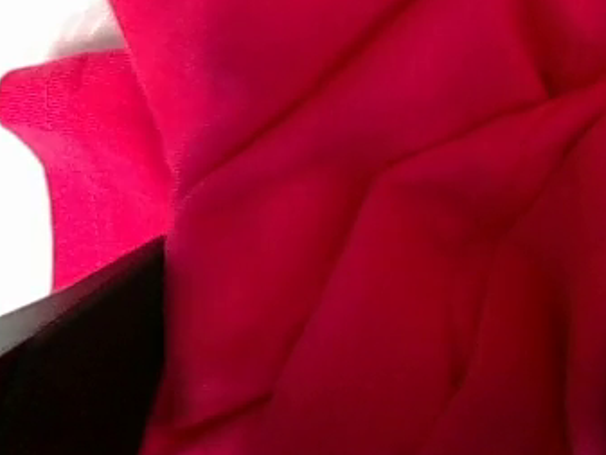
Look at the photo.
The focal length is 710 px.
(1) Report the depth value at point 98,227. Give it in centimeters. A rough figure will do.
Solution: 16
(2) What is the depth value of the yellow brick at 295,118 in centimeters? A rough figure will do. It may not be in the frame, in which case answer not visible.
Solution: not visible
(3) Give a pixel on the pink shirt, and its distance along the optical axis in centimeters. It may not be in the frame, in which case answer not visible.
Solution: 520,83, 11 cm
(4) Give me the range from the camera to point 371,409. Give it in centimeters. A rough figure will do.
Solution: 11
